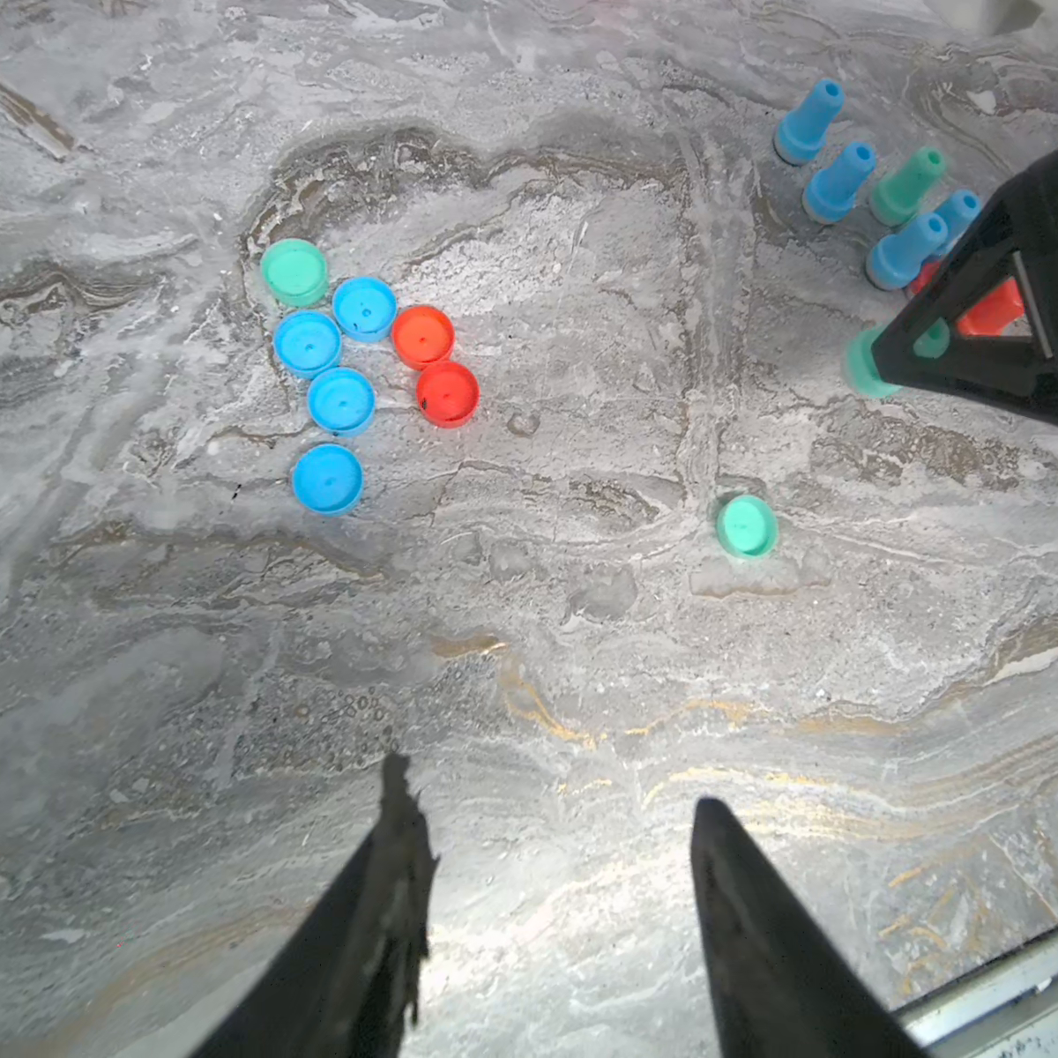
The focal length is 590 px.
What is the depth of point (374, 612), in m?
0.229
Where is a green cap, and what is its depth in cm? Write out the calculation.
Pixel: (292, 271)
Opposite edges: (291, 239), (298, 308)
Span in the image = sqrt((298 - 291)^2 + (308 - 239)^2) = 69 px
Actual span: about 2.8 cm
Distance = focal length * actual span / span in the image = 590 * 2.8 / 69 = 23.9 cm
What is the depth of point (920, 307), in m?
0.195
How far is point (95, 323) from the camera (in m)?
0.236
